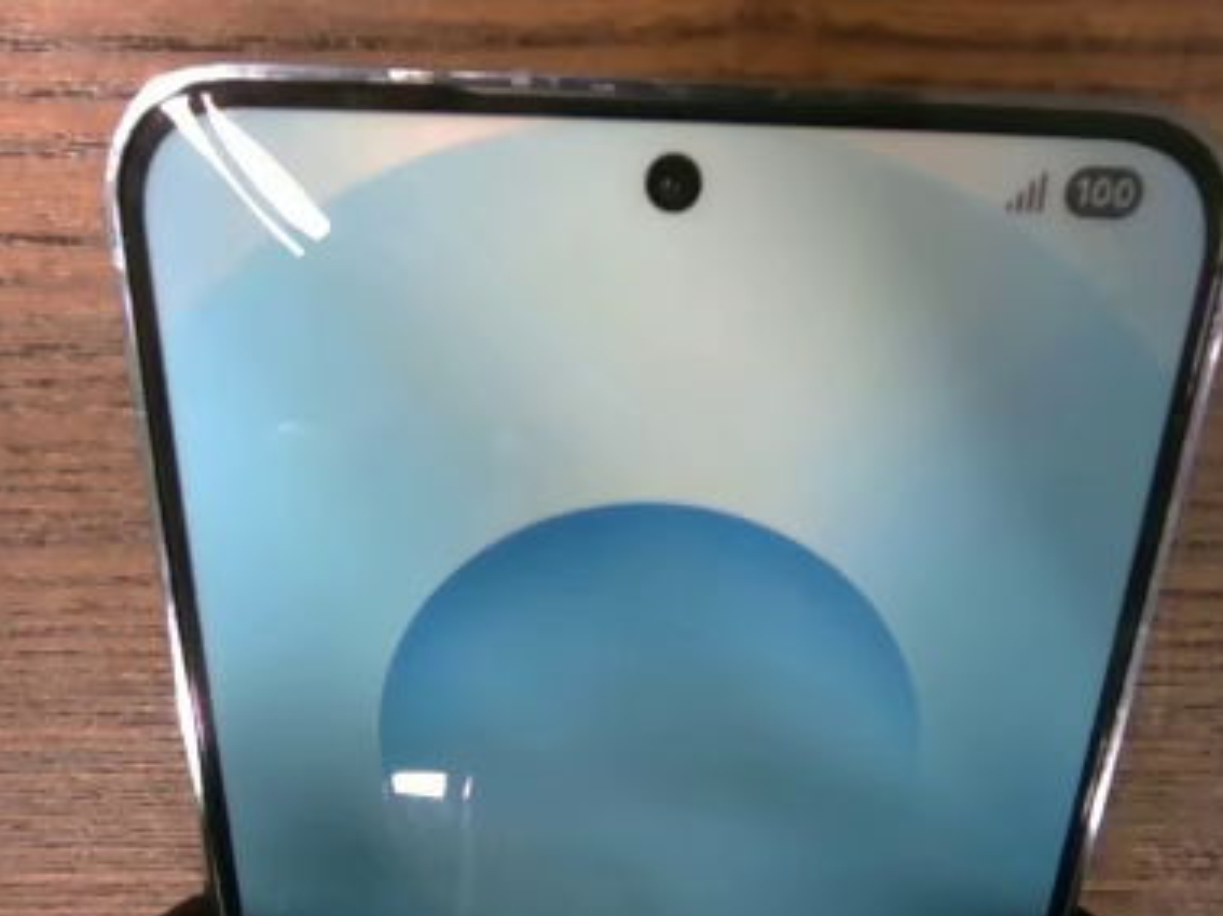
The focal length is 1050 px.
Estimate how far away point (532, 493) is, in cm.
7.3
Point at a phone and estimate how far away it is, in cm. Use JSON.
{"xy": [674, 386], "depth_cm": 7.0}
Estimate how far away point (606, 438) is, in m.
0.072
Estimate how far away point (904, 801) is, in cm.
8.1
